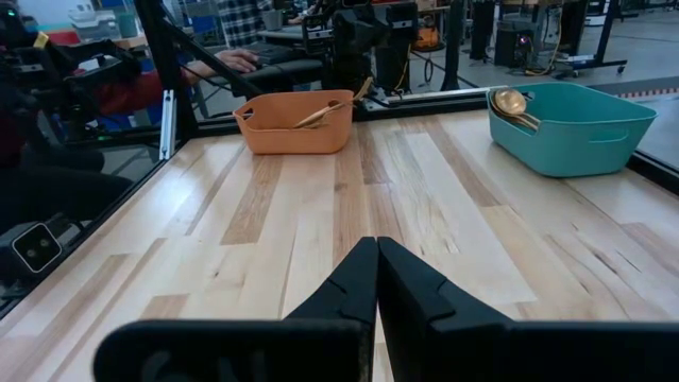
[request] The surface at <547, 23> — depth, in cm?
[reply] 411.8 cm
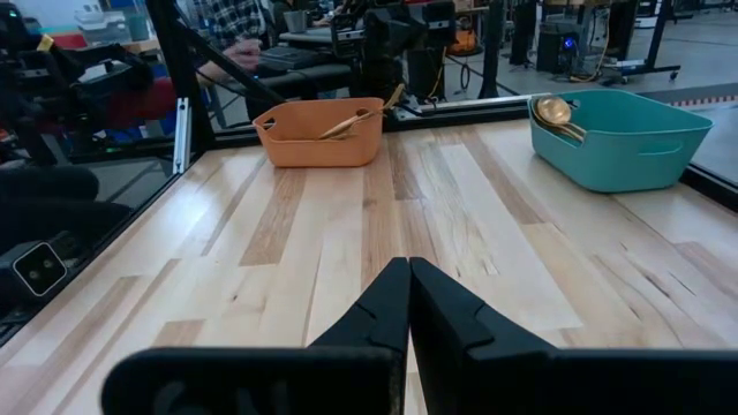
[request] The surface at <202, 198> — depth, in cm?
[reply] 56.0 cm
